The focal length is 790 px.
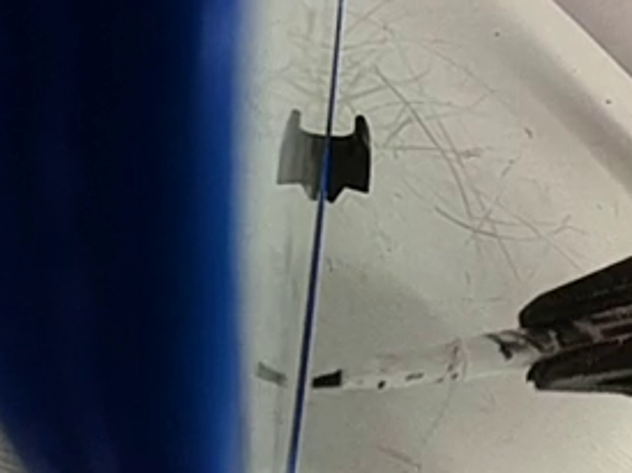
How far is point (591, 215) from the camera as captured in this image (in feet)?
1.493

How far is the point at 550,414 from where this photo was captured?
33.5 cm

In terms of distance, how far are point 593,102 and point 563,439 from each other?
12.02 inches

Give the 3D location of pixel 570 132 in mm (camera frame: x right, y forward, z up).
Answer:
(170, 501, 68)

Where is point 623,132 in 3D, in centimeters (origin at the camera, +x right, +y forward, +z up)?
(23.3, 56.1, 7.7)

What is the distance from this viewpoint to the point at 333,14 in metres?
0.401

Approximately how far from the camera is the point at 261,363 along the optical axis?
0.257m

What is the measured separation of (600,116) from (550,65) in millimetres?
55

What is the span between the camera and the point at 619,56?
2.196 feet

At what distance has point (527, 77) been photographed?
50.4 cm

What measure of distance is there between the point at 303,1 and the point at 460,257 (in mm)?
151

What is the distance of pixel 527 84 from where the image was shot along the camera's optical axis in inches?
19.65

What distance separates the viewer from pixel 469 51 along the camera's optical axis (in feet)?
1.555

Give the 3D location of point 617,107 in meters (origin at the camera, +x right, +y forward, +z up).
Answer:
(0.237, 0.581, 0.099)

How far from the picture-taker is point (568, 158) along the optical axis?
479 millimetres

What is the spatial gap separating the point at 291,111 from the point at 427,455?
0.153 metres
